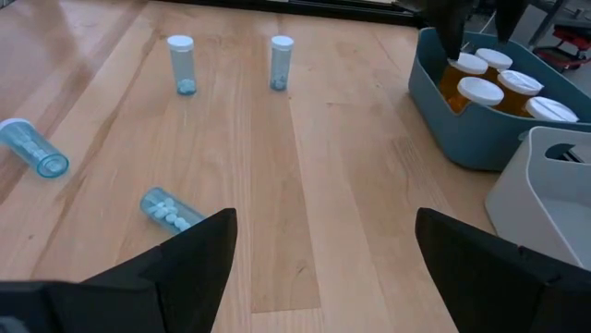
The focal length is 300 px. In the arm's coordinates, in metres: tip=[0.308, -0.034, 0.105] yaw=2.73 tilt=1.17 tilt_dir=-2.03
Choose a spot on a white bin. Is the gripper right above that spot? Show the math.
White bin: pixel (547, 186)
Spot straight below the gripper: (292, 330)
Error right in the picture ≈ 0.246 m
Error up in the picture ≈ 0.131 m
Picture right, in the arm's axes = (cos(yaw), sin(yaw)) = (cos(2.73), sin(2.73)) = (-0.916, 0.400)
Picture up, in the arm's axes = (-sin(yaw), cos(yaw)) = (-0.400, -0.916)
Move = error right * picture right + error up * picture up = 0.246 * (-0.916, 0.400) + 0.131 * (-0.400, -0.916) = (-0.278, -0.022) m
New position = tip + move = (0.308, -0.034) + (-0.278, -0.022) = (0.030, -0.056) m
Distance to move = sqrt((-0.278)^2 + (-0.022)^2) = 0.279 m
Lined up (within 0.02 m)? 0.279 >= 0.02, so no
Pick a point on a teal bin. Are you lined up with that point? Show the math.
Teal bin: pixel (478, 135)
Spot straight below the gripper: (292, 330)
Error right in the picture ≈ 0.171 m
Error up in the picture ≈ 0.162 m
Picture right, in the arm's axes = (cos(yaw), sin(yaw)) = (cos(2.73), sin(2.73)) = (-0.916, 0.400)
Picture up, in the arm's axes = (-sin(yaw), cos(yaw)) = (-0.400, -0.916)
Move = error right * picture right + error up * picture up = 0.171 * (-0.916, 0.400) + 0.162 * (-0.400, -0.916) = (-0.221, -0.080) m
New position = tip + move = (0.308, -0.034) + (-0.221, -0.080) = (0.087, -0.114) m
Distance to move = sqrt((-0.221)^2 + (-0.080)^2) = 0.235 m
Lined up (within 0.02 m)? 0.235 >= 0.02, so no
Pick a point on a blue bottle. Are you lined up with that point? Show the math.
Blue bottle: pixel (21, 137)
Spot straight below the gripper: (292, 330)
Error right in the picture ≈ -0.231 m
Error up in the picture ≈ 0.128 m
Picture right, in the arm's axes = (cos(yaw), sin(yaw)) = (cos(2.73), sin(2.73)) = (-0.916, 0.400)
Picture up, in the arm's axes = (-sin(yaw), cos(yaw)) = (-0.400, -0.916)
Move = error right * picture right + error up * picture up = -0.231 * (-0.916, 0.400) + 0.128 * (-0.400, -0.916) = (0.160, -0.210) m
New position = tip + move = (0.308, -0.034) + (0.160, -0.210) = (0.468, -0.244) m
Distance to move = sqrt(0.160^2 + (-0.210)^2) = 0.264 m
Lined up (within 0.02 m)? 0.264 >= 0.02, so no
